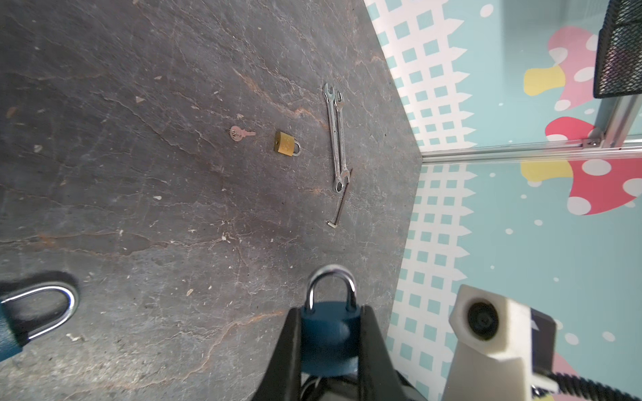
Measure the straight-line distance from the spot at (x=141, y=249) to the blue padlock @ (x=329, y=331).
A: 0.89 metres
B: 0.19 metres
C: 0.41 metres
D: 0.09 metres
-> B: 0.19 metres
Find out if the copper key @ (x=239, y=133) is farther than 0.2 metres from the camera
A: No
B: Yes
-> B: Yes
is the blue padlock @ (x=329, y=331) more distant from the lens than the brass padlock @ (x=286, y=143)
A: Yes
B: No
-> B: No
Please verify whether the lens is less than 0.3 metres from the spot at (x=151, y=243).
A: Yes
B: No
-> A: Yes
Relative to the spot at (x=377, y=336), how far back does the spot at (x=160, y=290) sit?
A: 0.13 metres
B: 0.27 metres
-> A: 0.13 metres
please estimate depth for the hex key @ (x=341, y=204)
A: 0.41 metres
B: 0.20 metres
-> A: 0.41 metres
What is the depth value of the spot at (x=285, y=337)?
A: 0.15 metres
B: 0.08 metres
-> B: 0.08 metres
